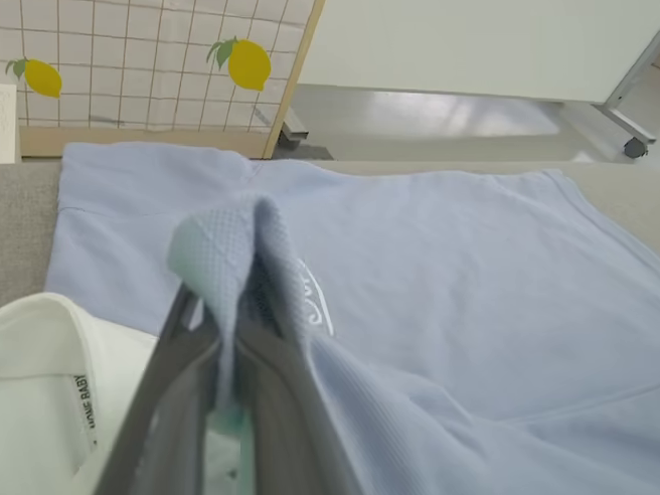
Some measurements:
Which object has the greater depth, the surface at column 625, row 330 or the surface at column 236, row 273? Return JSON. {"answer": "surface at column 625, row 330"}
Along the viewing direction, how far away is the surface at column 194, row 116 in mm? Return JSON. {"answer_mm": 831}
Pick the nearer of the surface at column 369, row 27 and the point at column 470, row 339. Return JSON. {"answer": "point at column 470, row 339"}
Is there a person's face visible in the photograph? No, there is not.
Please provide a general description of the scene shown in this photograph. A gripper in the foreground is holding up a fold of light blue fabric, the rest of which is spread across a grey surface. A white fabric item lies at the lower left. In the background are a panel with a grid and fruit pattern, a white panel and a pale floor.
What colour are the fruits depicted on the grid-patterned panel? Yellow.
